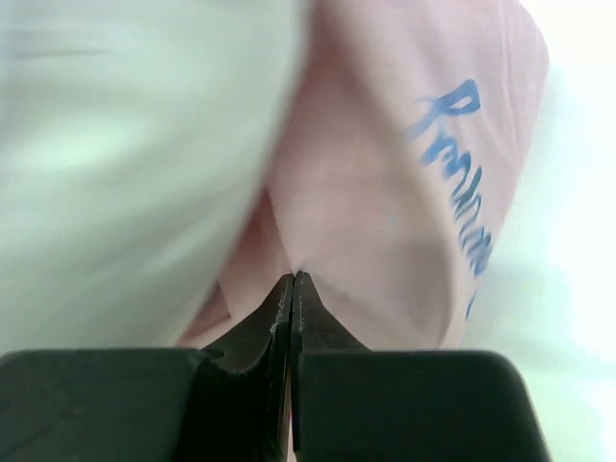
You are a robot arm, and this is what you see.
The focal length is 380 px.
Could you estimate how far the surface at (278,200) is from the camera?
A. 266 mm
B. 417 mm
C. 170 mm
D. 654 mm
C.
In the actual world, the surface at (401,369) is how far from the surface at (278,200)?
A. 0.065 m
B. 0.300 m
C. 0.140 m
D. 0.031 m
C.
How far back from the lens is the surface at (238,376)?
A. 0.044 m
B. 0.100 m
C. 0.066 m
A.
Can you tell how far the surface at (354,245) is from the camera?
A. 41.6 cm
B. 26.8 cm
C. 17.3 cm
C.
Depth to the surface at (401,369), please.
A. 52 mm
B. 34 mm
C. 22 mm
B.
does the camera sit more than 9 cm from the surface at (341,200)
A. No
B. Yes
B.
